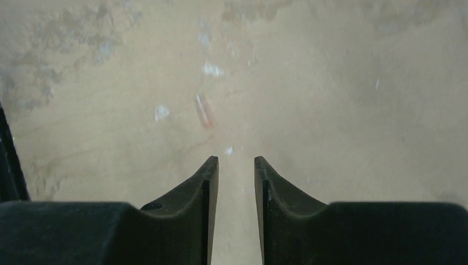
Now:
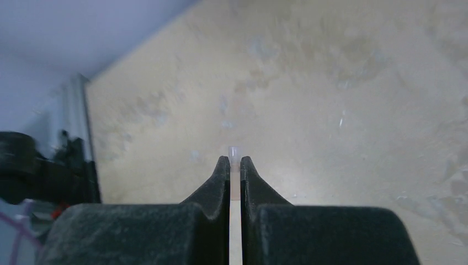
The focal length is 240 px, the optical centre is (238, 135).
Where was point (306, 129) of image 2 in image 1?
[329, 89]
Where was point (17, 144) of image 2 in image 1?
moved
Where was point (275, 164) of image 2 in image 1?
[283, 135]
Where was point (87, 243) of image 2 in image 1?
on the gripper
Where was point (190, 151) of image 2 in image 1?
[156, 105]
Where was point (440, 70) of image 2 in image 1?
out of view
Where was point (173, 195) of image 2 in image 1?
[132, 168]
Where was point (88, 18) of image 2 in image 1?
out of view
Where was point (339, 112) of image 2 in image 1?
[377, 69]
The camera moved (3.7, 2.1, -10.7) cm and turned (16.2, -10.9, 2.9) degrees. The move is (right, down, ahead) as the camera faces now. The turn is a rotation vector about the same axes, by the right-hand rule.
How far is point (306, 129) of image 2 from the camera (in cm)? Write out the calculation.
In image 1: (329, 89)
Lens distortion: small
Without the rotation = (329, 89) rotated by (-16.2, 10.9, -2.9) degrees = (383, 150)
Disparity in x = 383 − 306 = 77 px
Pixels from centre = 383 − 238 = 145 px
Depth = (focal length × move right − pixels from centre × move ahead) / disparity = (240 × 3.7 − 145 × (-10.7)) / 77 = (888 − (-1551.5)) / 77 = 2439.5 / 77 = 31.7 cm
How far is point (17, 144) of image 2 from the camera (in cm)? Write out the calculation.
In image 1: it moved, so can't triangulate
Estimated depth ≈ 33.5 cm
